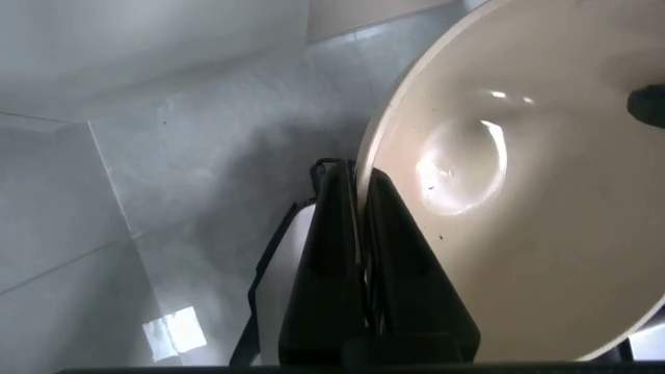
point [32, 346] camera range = 39.7 centimeters.
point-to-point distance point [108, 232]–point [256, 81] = 38.9 centimeters.
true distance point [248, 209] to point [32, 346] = 38.8 centimeters.
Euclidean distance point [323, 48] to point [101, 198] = 50.2 centimeters.
